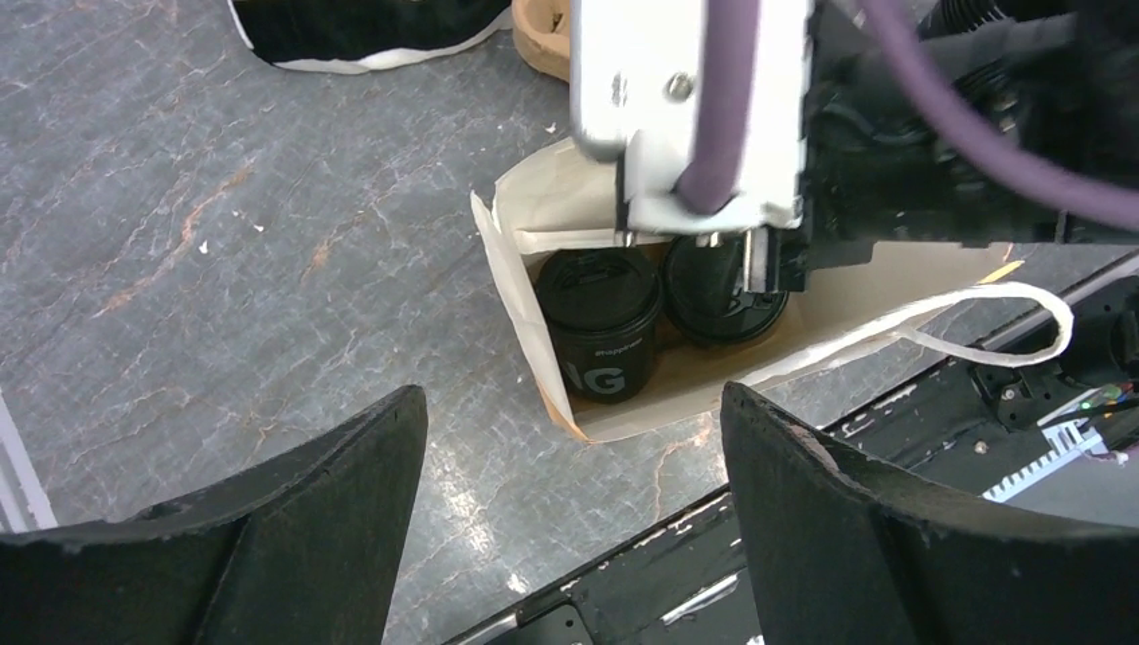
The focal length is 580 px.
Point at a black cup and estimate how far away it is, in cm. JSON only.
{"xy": [721, 315], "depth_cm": 39.2}
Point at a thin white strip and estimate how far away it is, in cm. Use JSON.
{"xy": [30, 484], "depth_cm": 45.1}
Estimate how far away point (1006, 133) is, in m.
0.14
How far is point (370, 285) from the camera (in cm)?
49.4
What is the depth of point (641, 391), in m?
0.44
